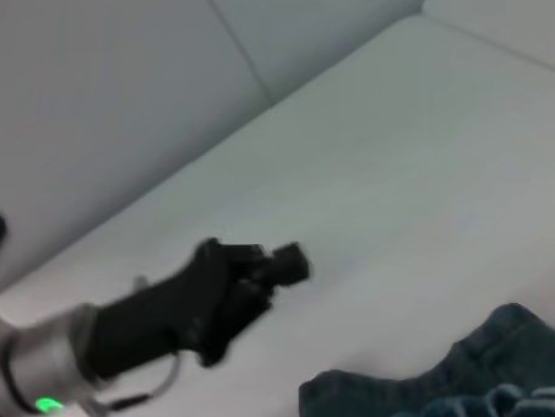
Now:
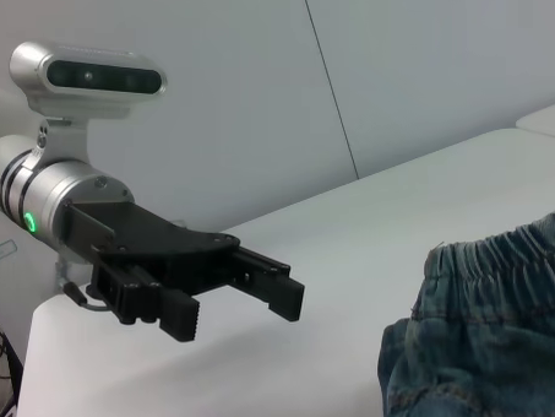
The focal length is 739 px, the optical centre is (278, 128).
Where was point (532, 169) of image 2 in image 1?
[440, 89]
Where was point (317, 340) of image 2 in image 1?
[248, 367]
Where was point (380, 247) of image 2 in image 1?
[298, 218]
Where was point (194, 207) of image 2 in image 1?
[107, 172]
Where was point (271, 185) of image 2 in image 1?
[181, 129]
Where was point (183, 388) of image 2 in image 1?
out of view
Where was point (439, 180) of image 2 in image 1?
[349, 107]
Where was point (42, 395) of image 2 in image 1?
out of view
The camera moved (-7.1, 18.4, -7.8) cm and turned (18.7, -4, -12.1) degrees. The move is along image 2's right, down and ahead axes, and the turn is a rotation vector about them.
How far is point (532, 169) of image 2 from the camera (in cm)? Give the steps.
In image 1: (440, 89)
Lens distortion: small
Without the rotation = (440, 89) rotated by (-18.7, 4, 12.1) degrees = (482, 379)
Shift in y = 379 − 169 = 210 px
Pixels from centre = 379 − 128 = 251 px
Depth = (focal length × move down − pixels from centre × move ahead) / shift = (739 × 18.4 − 251 × (-7.8)) / 210 = (13597.6 − (-1957.8)) / 210 = 15555.4 / 210 = 74.1 cm
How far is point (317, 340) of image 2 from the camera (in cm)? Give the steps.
In image 1: (248, 367)
Lens distortion: small
Without the rotation = (248, 367) rotated by (-18.7, 4, 12.1) degrees = (212, 665)
Shift in y = 665 − 340 = 325 px
Pixels from centre = 665 − 128 = 537 px
Depth = (focal length × move down − pixels from centre × move ahead) / shift = (739 × 18.4 − 537 × (-7.8)) / 325 = (13597.6 − (-4188.6)) / 325 = 17786.2 / 325 = 54.7 cm
